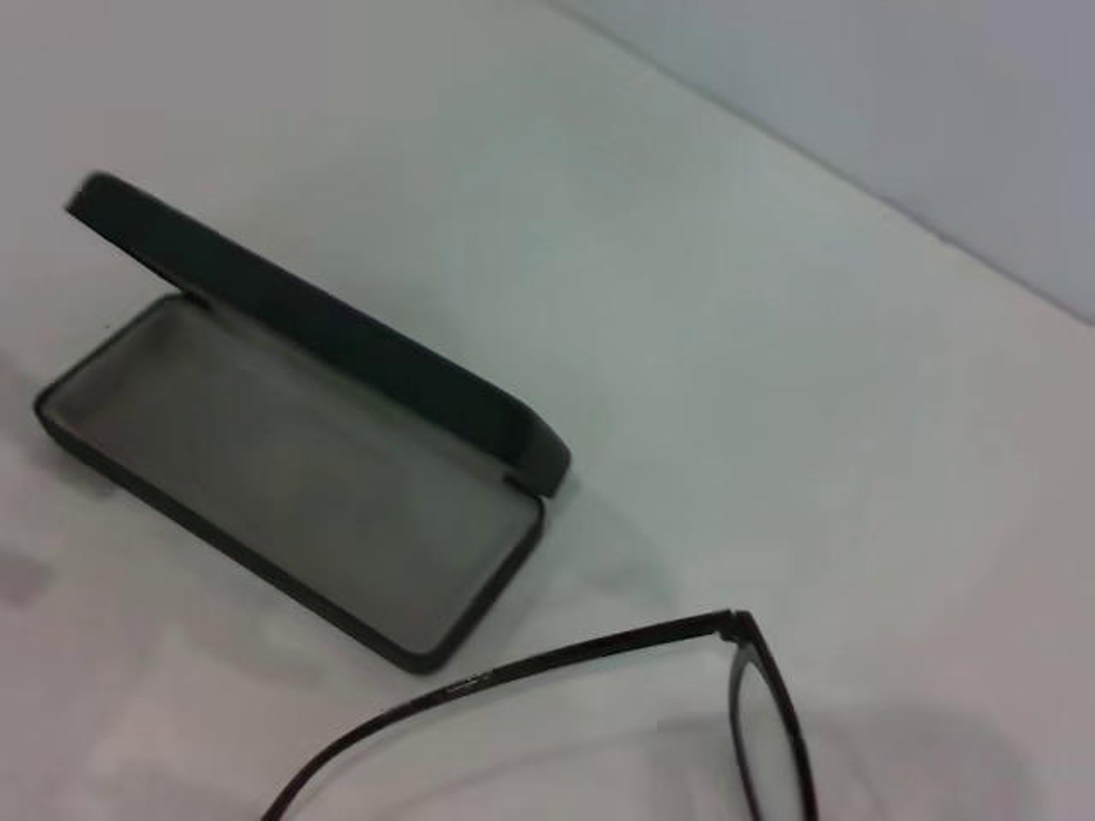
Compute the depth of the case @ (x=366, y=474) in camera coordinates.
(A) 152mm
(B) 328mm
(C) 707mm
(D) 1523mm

(B)

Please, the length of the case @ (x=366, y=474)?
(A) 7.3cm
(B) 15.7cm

(B)

